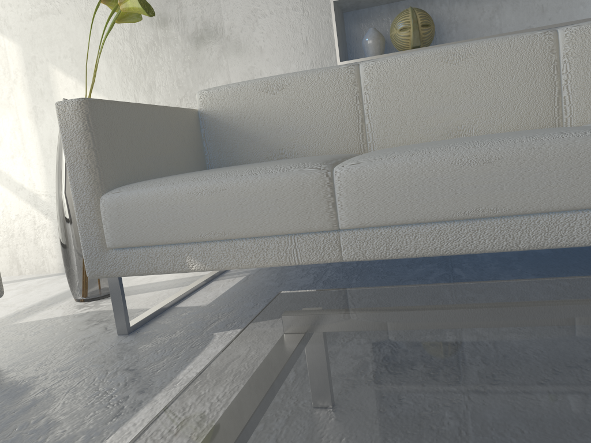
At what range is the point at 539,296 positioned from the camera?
2.01ft

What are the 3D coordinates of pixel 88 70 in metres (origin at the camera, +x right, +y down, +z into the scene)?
(-0.85, -0.62, 2.11)

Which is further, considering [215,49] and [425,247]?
[215,49]

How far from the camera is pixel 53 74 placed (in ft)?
7.07

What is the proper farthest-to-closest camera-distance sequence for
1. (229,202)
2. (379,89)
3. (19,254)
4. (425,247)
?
(19,254)
(379,89)
(229,202)
(425,247)

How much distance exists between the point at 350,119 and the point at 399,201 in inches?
26.2

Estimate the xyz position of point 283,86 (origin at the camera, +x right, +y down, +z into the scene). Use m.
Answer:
(-0.04, -0.44, 1.66)

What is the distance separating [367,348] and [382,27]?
5.66ft

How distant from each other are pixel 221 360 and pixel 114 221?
0.77 m

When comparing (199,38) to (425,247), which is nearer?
(425,247)

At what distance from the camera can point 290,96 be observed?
1.66m

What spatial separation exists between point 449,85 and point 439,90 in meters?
0.03

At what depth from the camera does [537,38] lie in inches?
57.2

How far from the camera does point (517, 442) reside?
1.11 ft

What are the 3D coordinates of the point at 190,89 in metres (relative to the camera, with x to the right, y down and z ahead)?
(-0.41, -0.52, 2.01)

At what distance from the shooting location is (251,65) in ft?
6.32

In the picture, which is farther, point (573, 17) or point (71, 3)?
point (71, 3)

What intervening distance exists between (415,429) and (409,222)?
0.69 m

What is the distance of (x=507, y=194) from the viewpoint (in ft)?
3.18

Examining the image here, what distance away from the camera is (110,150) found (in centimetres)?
127

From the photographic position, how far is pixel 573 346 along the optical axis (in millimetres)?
467

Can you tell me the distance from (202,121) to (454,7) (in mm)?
1029

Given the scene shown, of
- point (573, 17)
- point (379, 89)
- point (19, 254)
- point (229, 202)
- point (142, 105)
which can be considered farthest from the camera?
point (19, 254)
